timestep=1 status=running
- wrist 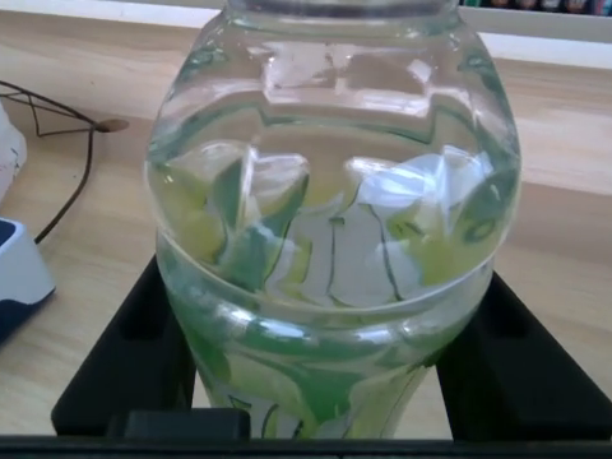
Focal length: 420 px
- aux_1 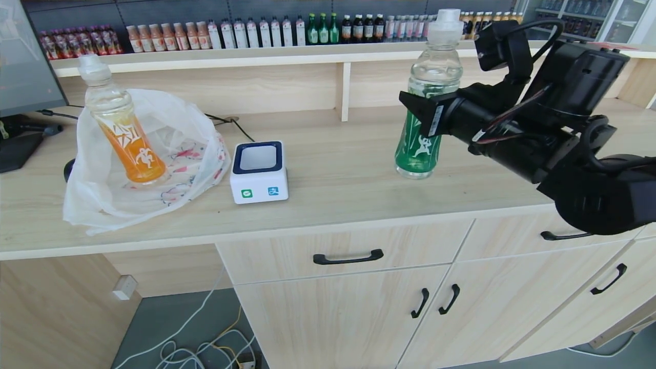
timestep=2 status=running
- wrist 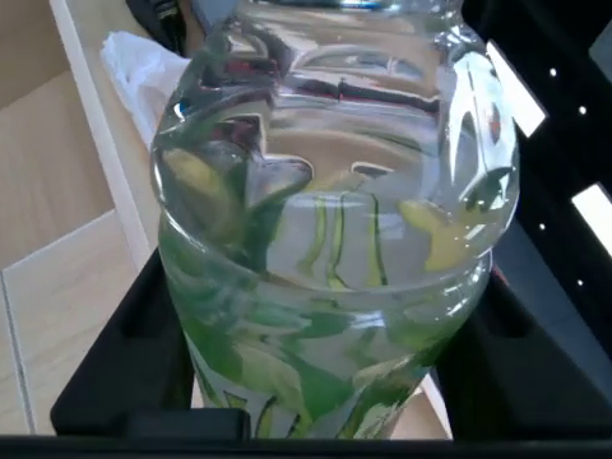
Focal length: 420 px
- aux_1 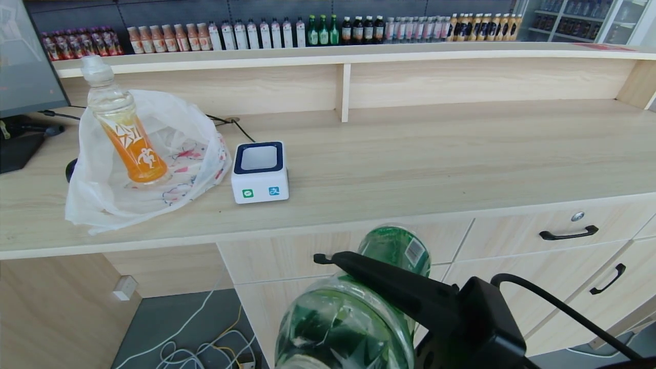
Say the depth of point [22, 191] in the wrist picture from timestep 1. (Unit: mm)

Around 475 mm

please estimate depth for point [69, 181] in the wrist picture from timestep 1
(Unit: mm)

Around 507 mm

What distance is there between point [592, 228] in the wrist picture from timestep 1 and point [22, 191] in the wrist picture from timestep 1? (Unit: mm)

Around 643 mm

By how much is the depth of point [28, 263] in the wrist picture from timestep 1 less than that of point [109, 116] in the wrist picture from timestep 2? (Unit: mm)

112 mm

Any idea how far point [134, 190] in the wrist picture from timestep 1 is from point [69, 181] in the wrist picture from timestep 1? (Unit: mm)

Around 86 mm

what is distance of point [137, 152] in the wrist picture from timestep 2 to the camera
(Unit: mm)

Around 445 mm

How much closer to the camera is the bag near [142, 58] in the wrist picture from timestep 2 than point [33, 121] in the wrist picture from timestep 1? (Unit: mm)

94 mm

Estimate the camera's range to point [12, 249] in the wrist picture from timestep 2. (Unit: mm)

Around 981 mm

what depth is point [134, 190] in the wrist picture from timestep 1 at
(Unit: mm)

Around 502 mm

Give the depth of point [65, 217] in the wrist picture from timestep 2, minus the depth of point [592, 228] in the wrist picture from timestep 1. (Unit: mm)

517 mm

